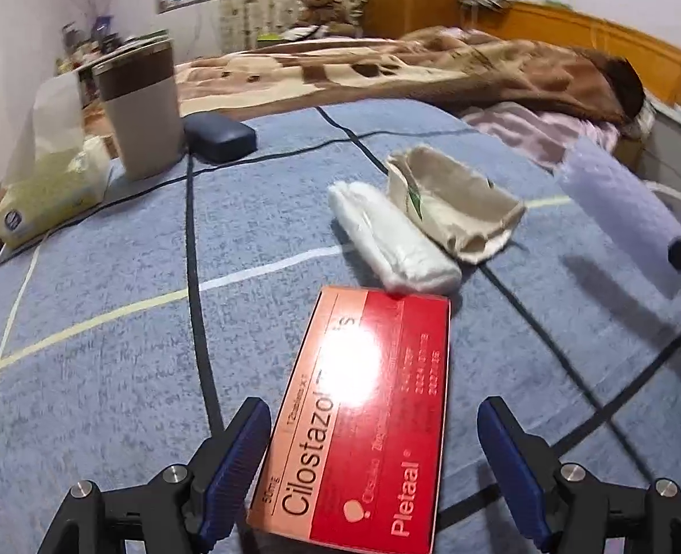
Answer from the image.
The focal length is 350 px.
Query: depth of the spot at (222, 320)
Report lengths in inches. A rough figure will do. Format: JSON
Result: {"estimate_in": 7}
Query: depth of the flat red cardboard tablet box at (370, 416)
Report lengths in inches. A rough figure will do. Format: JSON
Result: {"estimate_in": 5}
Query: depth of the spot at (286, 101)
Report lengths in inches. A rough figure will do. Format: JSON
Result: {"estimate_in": 25}
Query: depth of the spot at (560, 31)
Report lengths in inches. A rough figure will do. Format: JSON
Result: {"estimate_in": 44}
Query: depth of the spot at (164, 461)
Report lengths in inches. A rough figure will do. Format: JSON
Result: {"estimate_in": 5}
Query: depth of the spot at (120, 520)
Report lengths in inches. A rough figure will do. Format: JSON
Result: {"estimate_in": 2}
